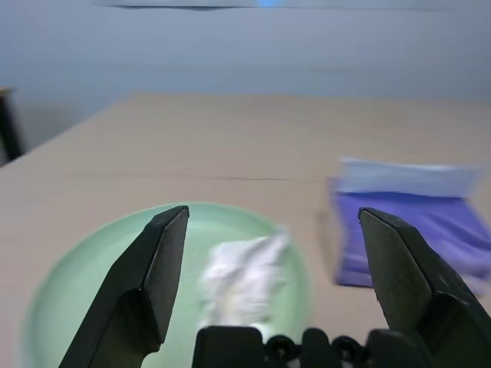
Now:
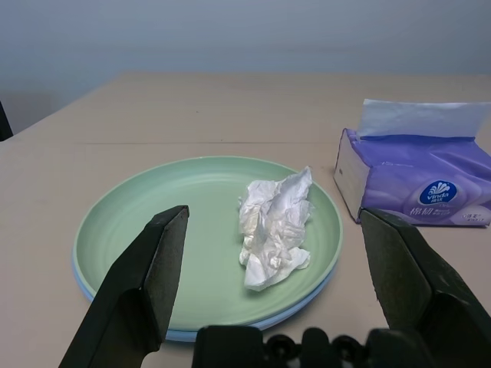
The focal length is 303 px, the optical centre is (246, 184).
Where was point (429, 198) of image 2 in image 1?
hidden
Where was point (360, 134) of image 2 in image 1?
[344, 190]
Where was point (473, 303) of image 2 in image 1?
on the gripper
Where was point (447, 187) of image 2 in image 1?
hidden
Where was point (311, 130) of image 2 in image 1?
[307, 166]
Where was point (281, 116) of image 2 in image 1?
[280, 149]
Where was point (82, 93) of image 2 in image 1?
[96, 109]
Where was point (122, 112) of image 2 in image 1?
[123, 139]
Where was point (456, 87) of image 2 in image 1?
[467, 117]
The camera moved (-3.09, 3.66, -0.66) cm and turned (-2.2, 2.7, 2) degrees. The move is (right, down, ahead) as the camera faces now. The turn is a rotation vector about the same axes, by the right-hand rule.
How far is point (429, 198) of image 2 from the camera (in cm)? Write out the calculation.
Same point in image 1: hidden, so can't triangulate
Depth by eye ≈ 24.2 cm
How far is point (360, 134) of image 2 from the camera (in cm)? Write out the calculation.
Same point in image 1: (344, 190)
Lens distortion: small
With the camera's turn undone = (344, 190) rotated by (2.2, -2.7, -2) degrees = (328, 175)
Parallax in y = 175 - 134 = 41 px
Pixels from centre = 175 - 184 = -9 px
Depth = (focal length · move down - pixels from centre · move ahead) / parallax = (303 · 3.66 - (-9) · (-0.66)) / 41 = (1108.98 - 5.94) / 41 = 1103.04 / 41 = 26.9 cm
